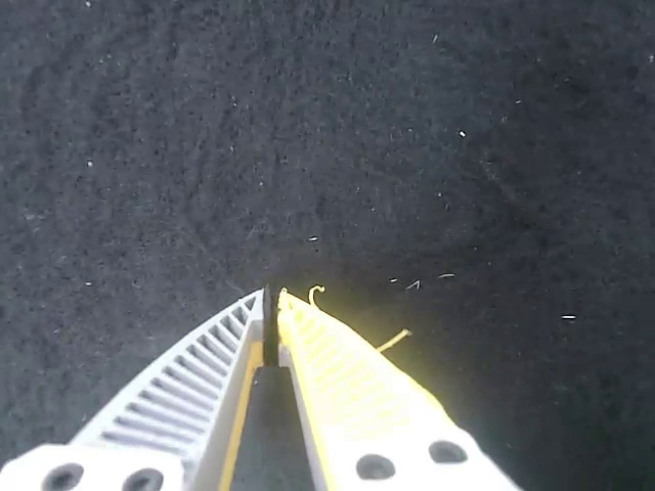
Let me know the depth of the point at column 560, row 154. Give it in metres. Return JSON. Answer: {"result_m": 0.131}
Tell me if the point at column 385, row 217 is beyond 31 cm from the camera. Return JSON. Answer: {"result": false}
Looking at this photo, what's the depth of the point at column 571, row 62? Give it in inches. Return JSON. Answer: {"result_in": 5.3}
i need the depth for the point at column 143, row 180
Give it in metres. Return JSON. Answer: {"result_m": 0.133}
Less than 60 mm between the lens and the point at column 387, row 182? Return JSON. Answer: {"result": false}
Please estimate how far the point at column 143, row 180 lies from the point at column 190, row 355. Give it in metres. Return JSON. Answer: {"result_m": 0.057}
